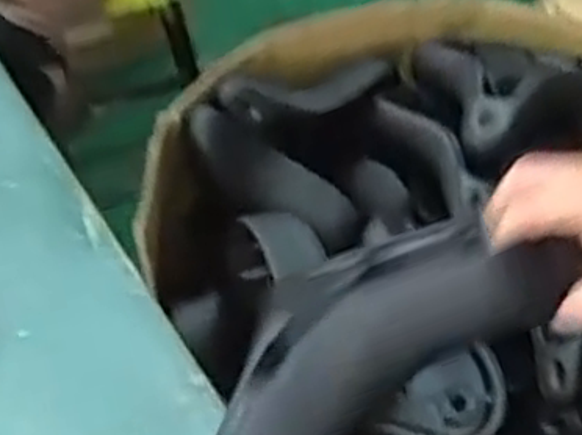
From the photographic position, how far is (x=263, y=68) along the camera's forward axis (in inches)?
48.65

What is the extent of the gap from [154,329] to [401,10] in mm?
590

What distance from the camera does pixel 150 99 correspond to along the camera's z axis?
6.907ft

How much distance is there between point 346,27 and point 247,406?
2.503ft

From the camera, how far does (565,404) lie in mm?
1081

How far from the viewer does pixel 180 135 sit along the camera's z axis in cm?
114.3

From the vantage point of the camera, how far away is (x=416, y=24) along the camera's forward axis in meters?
1.34

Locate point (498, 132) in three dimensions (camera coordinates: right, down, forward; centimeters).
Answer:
(21.3, -8.6, 110.9)

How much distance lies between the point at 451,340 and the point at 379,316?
0.06 metres

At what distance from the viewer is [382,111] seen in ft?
3.98

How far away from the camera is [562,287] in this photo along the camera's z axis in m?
0.61

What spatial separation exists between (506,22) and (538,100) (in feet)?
0.73

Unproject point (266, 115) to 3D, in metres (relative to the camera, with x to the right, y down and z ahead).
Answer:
(-0.027, -0.113, 1.189)

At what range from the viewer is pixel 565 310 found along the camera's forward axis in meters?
0.62

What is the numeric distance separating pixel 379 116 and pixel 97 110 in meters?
0.92

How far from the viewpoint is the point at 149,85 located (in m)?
2.09

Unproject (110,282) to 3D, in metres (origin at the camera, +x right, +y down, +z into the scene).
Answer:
(-0.168, 0.060, 0.973)
